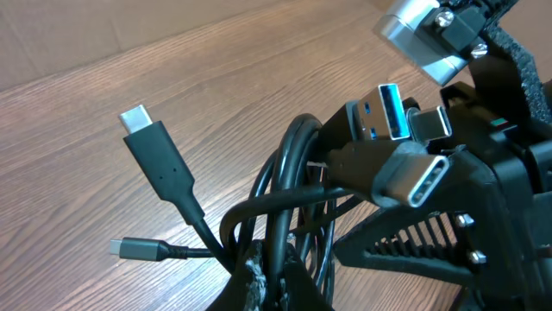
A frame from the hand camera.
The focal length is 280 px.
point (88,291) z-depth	352 millimetres
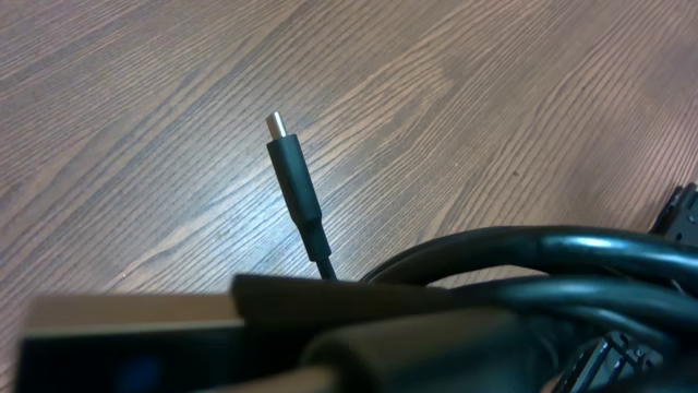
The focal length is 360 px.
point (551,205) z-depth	414 millimetres
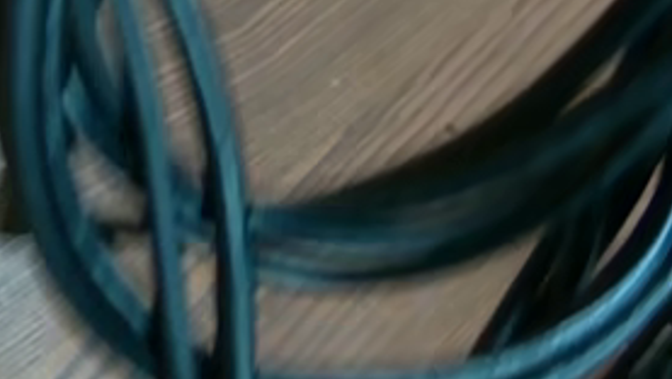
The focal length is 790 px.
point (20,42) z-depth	95 millimetres
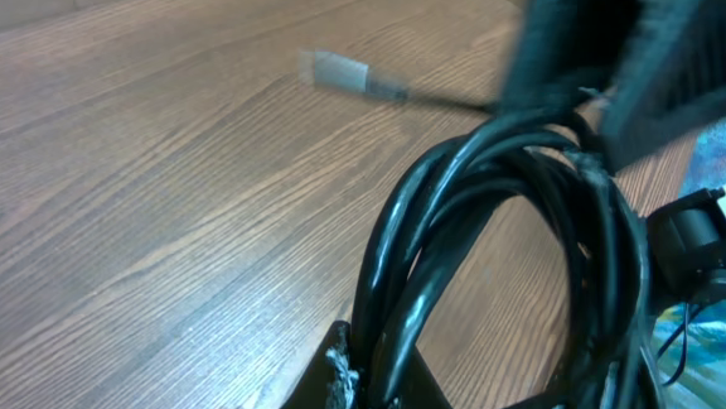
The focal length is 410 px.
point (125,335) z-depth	350 millimetres
